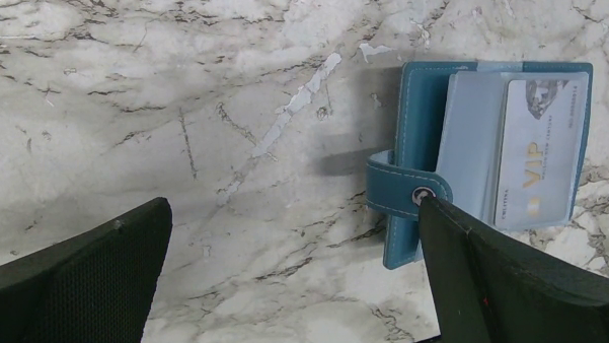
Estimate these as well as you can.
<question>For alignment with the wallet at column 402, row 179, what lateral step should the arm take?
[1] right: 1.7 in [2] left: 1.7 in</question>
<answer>[1] right: 1.7 in</answer>
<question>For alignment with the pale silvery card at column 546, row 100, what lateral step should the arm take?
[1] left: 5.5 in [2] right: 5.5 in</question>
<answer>[2] right: 5.5 in</answer>
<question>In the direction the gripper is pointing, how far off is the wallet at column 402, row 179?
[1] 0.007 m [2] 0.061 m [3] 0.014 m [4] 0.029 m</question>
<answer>[4] 0.029 m</answer>
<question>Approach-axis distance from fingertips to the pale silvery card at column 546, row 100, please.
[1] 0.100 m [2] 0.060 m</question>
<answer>[1] 0.100 m</answer>
